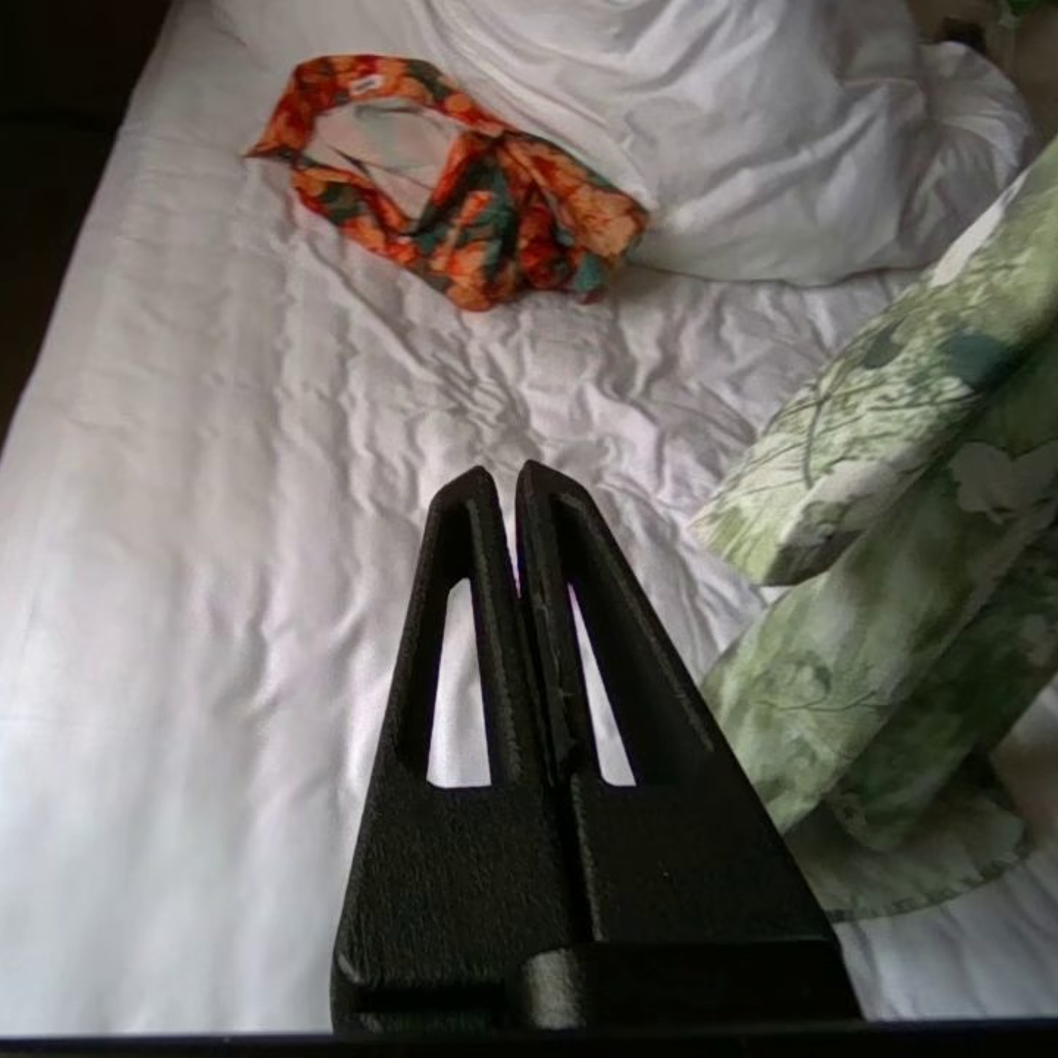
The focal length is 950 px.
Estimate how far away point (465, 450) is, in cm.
88.5
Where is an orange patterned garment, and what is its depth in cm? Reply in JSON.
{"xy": [465, 193], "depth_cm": 100.1}
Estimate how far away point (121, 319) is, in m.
0.90
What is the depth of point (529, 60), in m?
1.06
